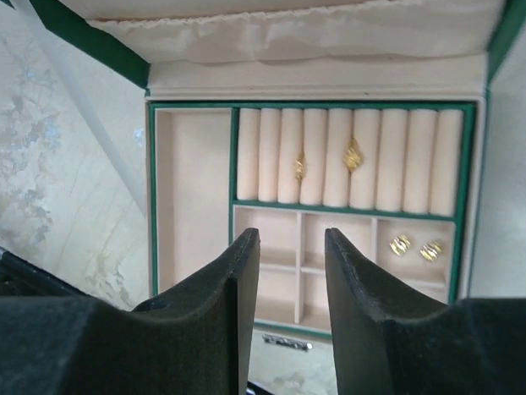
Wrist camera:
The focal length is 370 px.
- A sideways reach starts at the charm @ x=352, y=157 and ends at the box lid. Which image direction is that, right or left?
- Left
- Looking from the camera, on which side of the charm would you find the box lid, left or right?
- Left
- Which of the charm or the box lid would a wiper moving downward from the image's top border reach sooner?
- The box lid
